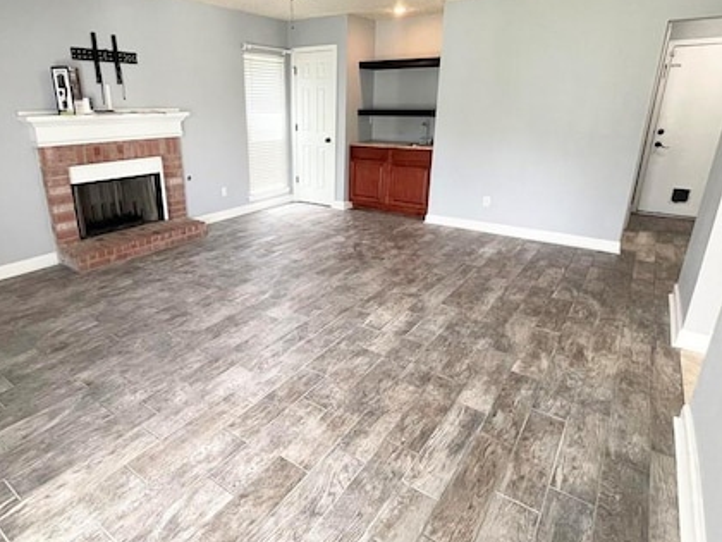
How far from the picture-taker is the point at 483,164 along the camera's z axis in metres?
5.06

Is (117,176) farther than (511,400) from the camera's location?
Yes

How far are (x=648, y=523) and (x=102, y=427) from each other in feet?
7.43

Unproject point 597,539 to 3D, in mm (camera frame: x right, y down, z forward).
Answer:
(799, 926, 1675)

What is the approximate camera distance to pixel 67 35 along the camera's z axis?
3.45m

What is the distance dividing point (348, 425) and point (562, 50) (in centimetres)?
415

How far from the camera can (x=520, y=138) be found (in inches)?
189

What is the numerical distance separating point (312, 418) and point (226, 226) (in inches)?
141

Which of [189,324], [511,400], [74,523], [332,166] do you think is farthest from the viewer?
[332,166]

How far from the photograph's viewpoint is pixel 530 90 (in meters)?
4.61

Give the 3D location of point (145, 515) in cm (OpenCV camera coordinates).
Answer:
(-82, 91, 158)

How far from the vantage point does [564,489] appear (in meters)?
1.87

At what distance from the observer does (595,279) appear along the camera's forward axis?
4.00 meters

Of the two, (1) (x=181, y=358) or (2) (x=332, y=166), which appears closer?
(1) (x=181, y=358)

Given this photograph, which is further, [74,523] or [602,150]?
[602,150]

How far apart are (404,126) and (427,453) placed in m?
5.12

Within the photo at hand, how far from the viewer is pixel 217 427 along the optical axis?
2.02m

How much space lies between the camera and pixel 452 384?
2.47 metres

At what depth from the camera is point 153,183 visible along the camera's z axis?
14.8ft

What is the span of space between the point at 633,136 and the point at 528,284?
1.83 m

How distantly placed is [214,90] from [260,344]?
359 cm

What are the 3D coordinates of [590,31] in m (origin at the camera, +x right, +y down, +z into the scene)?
(2.08, -2.23, 4.23)

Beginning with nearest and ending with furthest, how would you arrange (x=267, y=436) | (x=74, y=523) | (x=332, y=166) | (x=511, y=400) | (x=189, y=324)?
(x=74, y=523), (x=267, y=436), (x=511, y=400), (x=189, y=324), (x=332, y=166)
